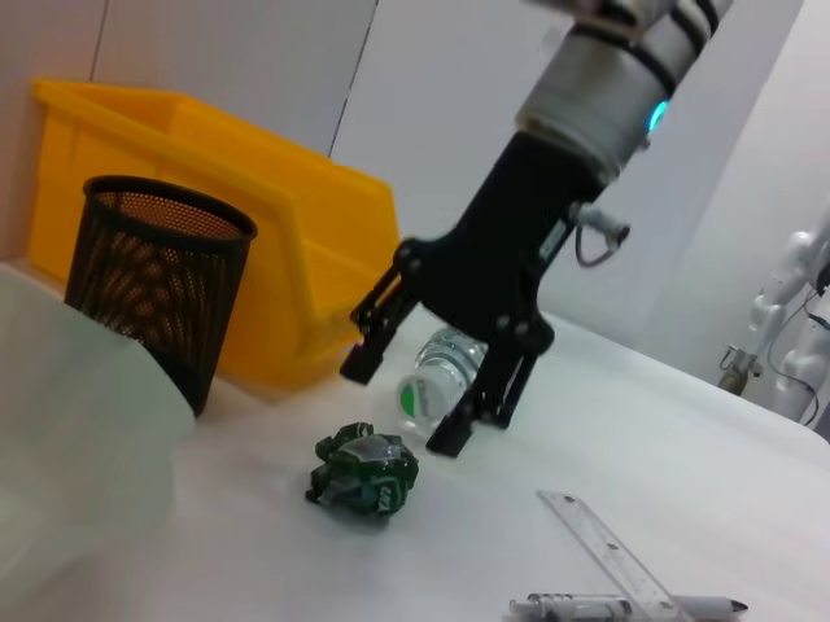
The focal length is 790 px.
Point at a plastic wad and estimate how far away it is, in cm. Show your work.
Location: (363, 472)
Opposite edges: (318, 457), (414, 483)
Size in the image = √((414 − 318)² + (483 − 457)²) = 99 px
Real size ≈ 5.1 cm
Depth = focal length × real size / size in the image = 790 × 5.1 / 99 = 40.7 cm
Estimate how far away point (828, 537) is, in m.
0.557
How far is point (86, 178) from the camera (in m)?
0.476
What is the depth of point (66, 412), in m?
0.337
